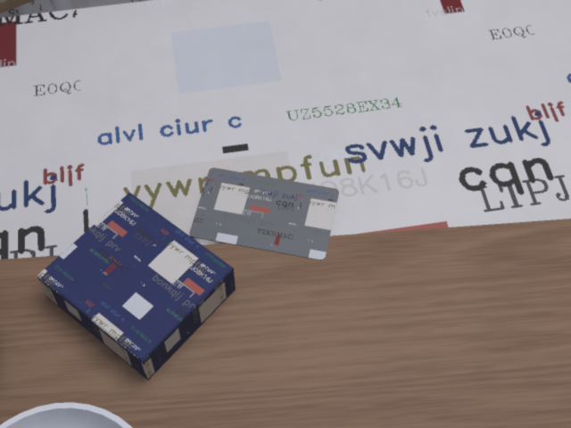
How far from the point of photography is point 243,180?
58.8 centimetres

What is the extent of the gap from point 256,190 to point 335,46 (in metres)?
0.138

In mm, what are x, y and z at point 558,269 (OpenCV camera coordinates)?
(166, 34, 554)

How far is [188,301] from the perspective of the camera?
51.0 cm

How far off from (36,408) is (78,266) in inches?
3.51

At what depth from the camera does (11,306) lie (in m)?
0.540

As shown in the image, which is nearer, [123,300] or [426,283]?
[123,300]

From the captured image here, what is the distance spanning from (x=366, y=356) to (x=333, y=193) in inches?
4.48

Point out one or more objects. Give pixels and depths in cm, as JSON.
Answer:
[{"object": "card", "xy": [265, 213], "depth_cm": 57.5}]

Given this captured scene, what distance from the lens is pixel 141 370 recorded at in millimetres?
507

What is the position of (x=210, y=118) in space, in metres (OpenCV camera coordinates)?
(-0.051, -0.065, 0.620)

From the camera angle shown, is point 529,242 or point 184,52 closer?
point 529,242

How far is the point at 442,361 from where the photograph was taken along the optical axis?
1.709 ft

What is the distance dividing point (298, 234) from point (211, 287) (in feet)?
0.254

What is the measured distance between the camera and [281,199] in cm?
58.1

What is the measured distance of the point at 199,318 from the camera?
524 mm

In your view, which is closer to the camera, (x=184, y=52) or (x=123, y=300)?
(x=123, y=300)

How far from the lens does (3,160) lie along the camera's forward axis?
600 millimetres
